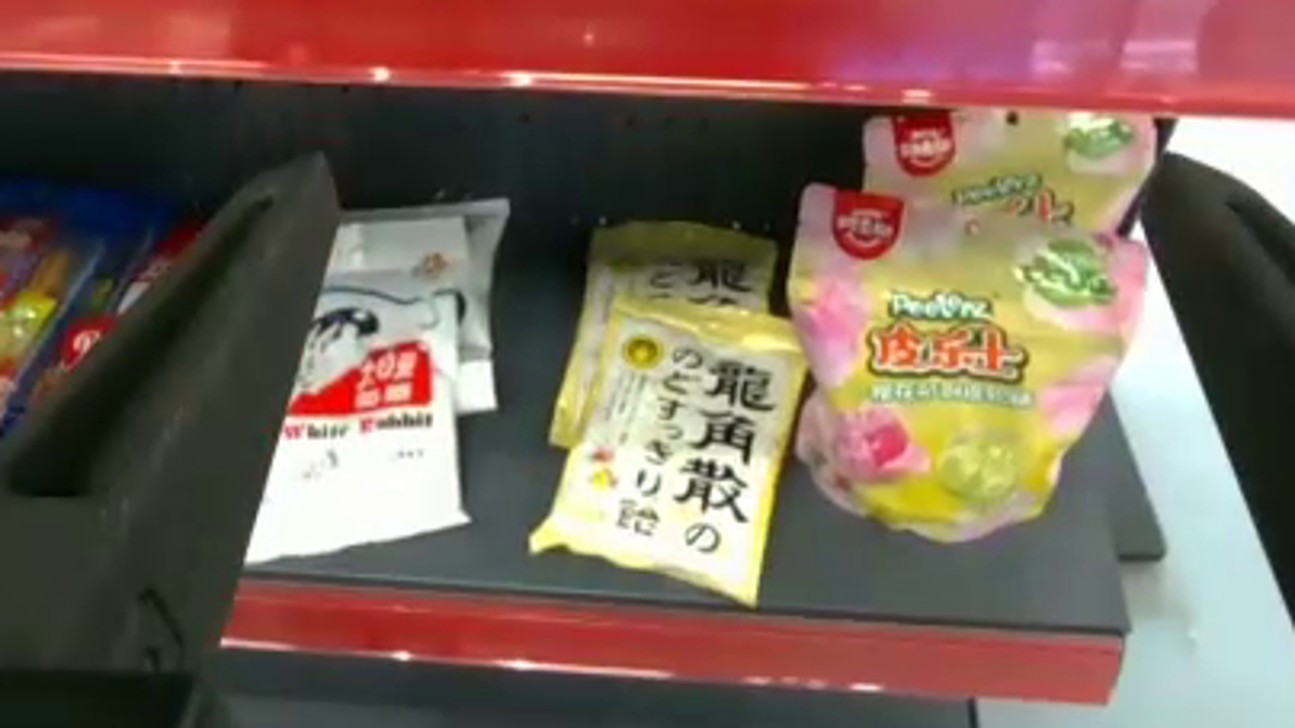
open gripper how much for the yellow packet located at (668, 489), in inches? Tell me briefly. The estimated width of the yellow packet located at (668, 489) is 4.7 inches.
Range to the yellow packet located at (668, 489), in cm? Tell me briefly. Measured from the camera, the yellow packet located at (668, 489) is 60.9 centimetres away.
